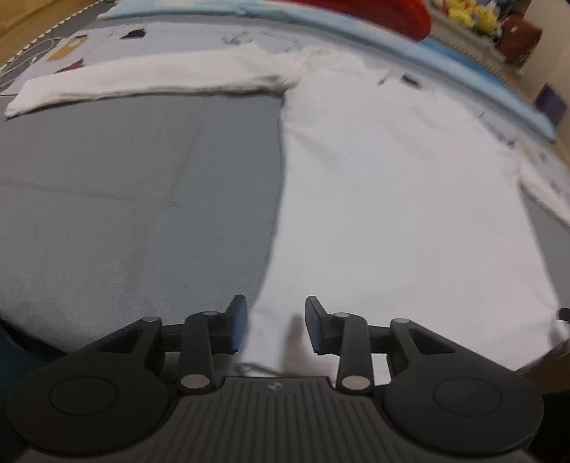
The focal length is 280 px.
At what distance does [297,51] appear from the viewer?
36.0 centimetres

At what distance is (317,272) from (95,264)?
0.478ft

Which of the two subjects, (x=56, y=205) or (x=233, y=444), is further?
(x=56, y=205)

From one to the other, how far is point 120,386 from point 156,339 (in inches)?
1.16

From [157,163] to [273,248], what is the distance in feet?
0.372

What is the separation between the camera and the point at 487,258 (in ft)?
0.734

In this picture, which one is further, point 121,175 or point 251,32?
point 251,32

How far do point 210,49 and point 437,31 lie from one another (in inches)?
53.17

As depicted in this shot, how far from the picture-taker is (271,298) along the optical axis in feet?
0.530

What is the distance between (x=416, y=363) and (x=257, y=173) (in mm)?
176

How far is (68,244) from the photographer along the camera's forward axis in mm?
144

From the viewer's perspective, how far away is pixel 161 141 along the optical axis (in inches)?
8.12

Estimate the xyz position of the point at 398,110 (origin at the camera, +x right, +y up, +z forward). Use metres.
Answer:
(0.154, 0.164, 0.324)

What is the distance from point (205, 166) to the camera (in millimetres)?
201

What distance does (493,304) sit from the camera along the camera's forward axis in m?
0.198

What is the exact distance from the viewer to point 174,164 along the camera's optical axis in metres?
0.196

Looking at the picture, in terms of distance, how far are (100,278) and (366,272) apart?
17.7cm

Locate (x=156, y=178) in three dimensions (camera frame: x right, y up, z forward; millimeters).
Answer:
(-95, 40, 186)

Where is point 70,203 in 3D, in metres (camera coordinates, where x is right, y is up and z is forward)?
(-0.160, 0.022, 0.159)

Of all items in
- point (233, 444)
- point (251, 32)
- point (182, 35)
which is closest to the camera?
point (233, 444)

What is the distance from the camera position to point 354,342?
0.082m

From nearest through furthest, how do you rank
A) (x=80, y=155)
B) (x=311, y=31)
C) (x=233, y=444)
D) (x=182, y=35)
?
1. (x=233, y=444)
2. (x=80, y=155)
3. (x=182, y=35)
4. (x=311, y=31)

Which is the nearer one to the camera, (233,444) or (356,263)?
(233,444)
